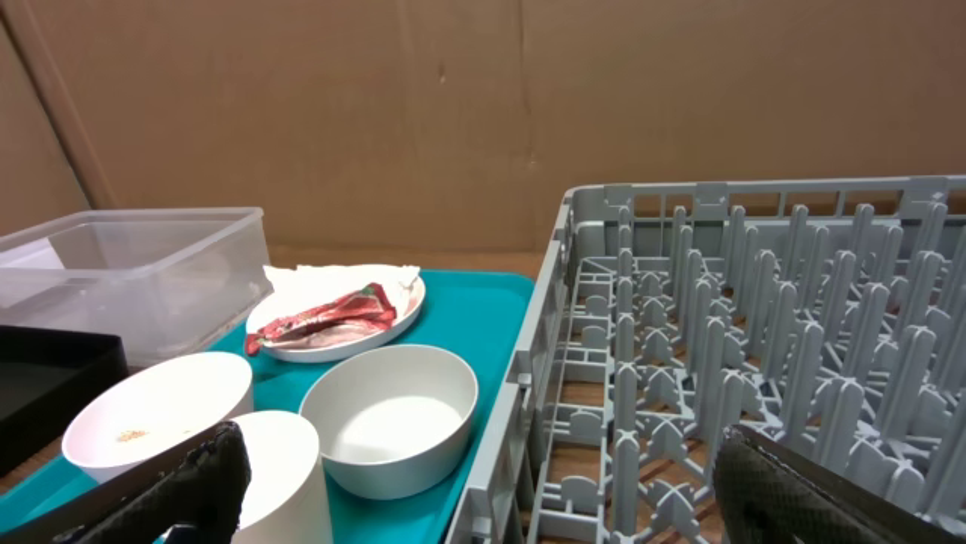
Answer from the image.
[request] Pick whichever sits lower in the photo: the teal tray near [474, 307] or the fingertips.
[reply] the fingertips
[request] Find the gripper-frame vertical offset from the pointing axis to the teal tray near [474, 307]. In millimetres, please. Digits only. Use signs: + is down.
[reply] 185
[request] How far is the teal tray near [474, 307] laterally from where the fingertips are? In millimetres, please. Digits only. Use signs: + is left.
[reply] 7
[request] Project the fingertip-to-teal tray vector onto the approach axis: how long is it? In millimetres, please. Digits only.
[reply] 392
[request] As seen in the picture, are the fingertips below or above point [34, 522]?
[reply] above
